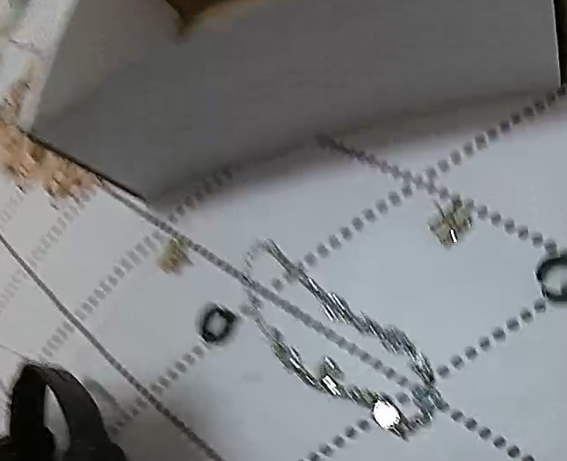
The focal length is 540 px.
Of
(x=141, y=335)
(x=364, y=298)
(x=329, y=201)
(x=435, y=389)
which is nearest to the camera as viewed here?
(x=435, y=389)

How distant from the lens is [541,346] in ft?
0.48

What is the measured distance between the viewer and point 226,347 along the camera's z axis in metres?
0.20

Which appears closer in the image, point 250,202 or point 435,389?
point 435,389

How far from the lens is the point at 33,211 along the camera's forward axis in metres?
0.32

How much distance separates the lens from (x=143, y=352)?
223mm

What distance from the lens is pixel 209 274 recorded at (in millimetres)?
219

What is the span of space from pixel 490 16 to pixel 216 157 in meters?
0.13

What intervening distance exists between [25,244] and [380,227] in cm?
22.7

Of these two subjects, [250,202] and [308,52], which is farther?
[250,202]

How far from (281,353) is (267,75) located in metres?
0.10

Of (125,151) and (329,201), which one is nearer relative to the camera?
(329,201)

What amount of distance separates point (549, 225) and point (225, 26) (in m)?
0.13

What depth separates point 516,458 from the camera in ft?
0.45

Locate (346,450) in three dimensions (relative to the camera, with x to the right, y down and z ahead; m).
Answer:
(0.019, 0.070, 0.163)

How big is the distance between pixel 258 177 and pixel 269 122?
0.03 meters

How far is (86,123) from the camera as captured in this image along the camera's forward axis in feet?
0.72

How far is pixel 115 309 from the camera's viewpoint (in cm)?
24.2

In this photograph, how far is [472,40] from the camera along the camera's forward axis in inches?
6.97

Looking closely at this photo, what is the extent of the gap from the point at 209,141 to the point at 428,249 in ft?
0.38

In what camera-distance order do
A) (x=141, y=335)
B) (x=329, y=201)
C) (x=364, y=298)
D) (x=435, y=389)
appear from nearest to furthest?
1. (x=435, y=389)
2. (x=364, y=298)
3. (x=329, y=201)
4. (x=141, y=335)

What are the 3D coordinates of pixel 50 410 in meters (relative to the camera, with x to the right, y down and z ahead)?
(-0.097, 0.062, 0.196)

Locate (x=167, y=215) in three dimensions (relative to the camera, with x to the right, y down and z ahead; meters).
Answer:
(-0.053, -0.009, 0.245)
